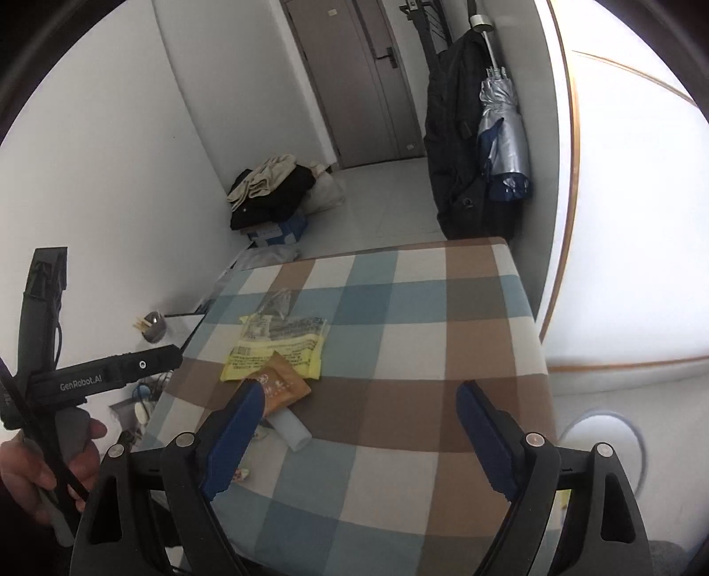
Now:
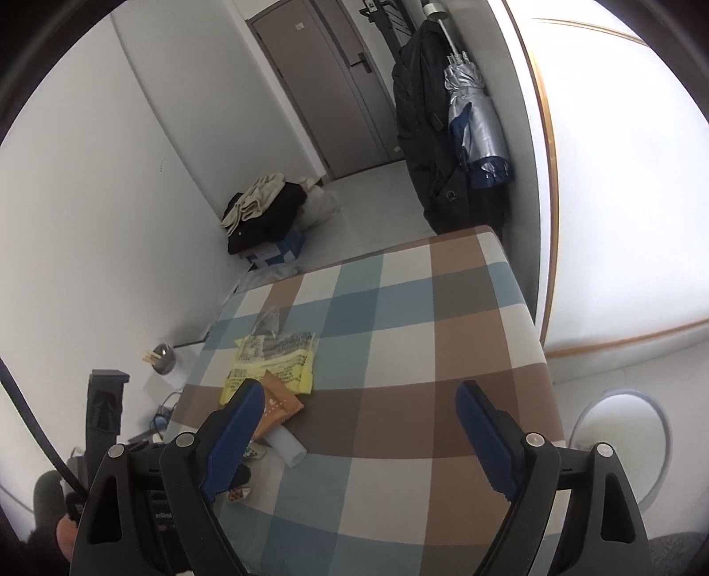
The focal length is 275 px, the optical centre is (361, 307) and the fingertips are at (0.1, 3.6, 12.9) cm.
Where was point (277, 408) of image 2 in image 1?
[283, 390]
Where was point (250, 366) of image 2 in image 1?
[255, 344]
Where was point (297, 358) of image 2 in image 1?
[307, 342]
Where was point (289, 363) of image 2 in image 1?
[297, 346]
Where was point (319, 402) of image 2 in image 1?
[327, 387]
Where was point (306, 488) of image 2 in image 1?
[309, 473]
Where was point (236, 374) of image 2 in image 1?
[240, 352]
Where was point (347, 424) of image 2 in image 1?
[354, 412]
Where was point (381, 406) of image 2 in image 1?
[389, 398]
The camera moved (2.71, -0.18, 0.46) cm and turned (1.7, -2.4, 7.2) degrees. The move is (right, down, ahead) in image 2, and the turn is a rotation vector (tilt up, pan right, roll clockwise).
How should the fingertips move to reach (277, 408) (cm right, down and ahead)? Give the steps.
In image 1: (283, 390)
Lens distortion: too large to triangulate
Estimated depth ≈ 23.6 cm
Right of the camera ≈ -7.9 cm
Down from the camera ≈ 9.4 cm
Offset = (right, down, depth) − fingertips = (-7.9, 9.4, 23.6) − (0.1, 3.6, 12.9) = (-8.0, 5.8, 10.7) cm
Would the fingertips close on that exact spot? no
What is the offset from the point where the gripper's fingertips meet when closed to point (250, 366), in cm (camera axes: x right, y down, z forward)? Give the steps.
In image 1: (255, 344)
Lens distortion: too large to triangulate
Estimated depth ≈ 30.2 cm
Right of the camera ≈ -13.3 cm
Down from the camera ≈ 7.0 cm
Offset = (right, down, depth) − fingertips = (-13.3, 7.0, 30.2) − (0.1, 3.6, 12.9) = (-13.4, 3.4, 17.3) cm
Would the fingertips close on that exact spot? no
